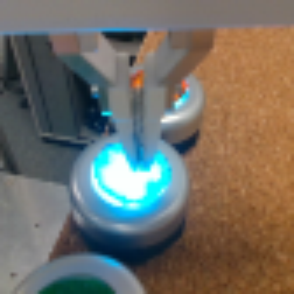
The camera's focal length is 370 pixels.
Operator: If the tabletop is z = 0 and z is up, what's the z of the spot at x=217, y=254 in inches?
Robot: Roughly 0.0 inches
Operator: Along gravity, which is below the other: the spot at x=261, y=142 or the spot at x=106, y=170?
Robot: The spot at x=261, y=142
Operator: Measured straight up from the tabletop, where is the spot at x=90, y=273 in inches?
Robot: Roughly 1.3 inches
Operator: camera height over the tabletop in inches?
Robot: Roughly 7.9 inches
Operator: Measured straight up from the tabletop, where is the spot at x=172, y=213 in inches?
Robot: Roughly 1.3 inches
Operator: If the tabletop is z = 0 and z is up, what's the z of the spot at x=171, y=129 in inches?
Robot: Roughly 1.1 inches
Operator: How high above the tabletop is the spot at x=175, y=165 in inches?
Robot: Roughly 1.5 inches
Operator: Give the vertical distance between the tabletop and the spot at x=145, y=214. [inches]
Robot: Roughly 1.4 inches
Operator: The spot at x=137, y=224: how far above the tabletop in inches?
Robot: Roughly 1.3 inches
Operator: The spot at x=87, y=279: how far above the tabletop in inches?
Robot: Roughly 1.3 inches
